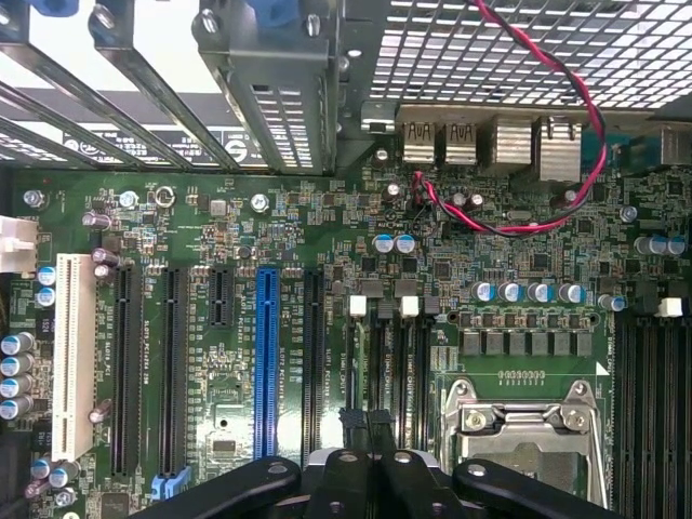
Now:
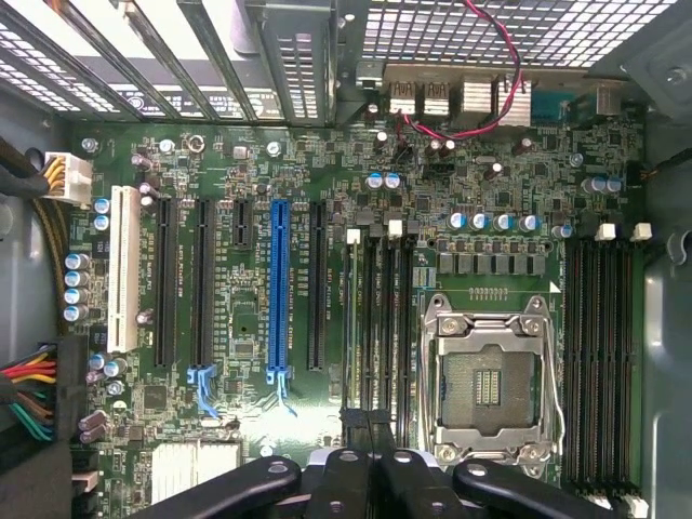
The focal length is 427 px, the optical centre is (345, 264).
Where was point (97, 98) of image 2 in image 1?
[34, 149]
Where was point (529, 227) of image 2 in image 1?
[572, 299]
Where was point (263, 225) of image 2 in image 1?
[247, 296]
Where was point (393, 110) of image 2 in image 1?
[406, 158]
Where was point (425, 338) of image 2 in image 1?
[445, 434]
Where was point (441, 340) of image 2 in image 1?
[465, 438]
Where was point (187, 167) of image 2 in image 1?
[154, 224]
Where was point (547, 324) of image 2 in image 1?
[594, 416]
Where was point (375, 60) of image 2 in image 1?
[386, 99]
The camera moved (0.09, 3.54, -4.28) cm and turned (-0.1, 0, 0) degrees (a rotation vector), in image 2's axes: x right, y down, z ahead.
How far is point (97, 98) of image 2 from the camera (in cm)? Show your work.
In image 1: (34, 149)
Lens distortion: small
Without the rotation = (34, 149) rotated by (0.1, 0, 0) degrees = (34, 148)
Disparity in x = 34 - 97 = -63 px
Pixels from centre = 34 - 345 = -311 px
Depth = (focal length * move right - pixels from centre * move ahead) / disparity = (427 * 0.09 - (-311) * (-4.28)) / (-63) = (38.43 - 1331.08) / (-63) = -1292.65 / (-63) = 20.5 cm
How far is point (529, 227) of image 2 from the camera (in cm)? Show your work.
In image 1: (572, 299)
Lens distortion: small
Without the rotation = (572, 299) rotated by (0.1, 0, 0) degrees = (572, 298)
Disparity in y = 298 - 227 = 71 px
Pixels from centre = 298 - 264 = 34 px
Depth = (focal length * move down - pixels from centre * move ahead) / disparity = (427 * 3.54 - 34 * (-4.28)) / 71 = (1511.58 - (-145.52)) / 71 = 1657.1 / 71 = 23.3 cm
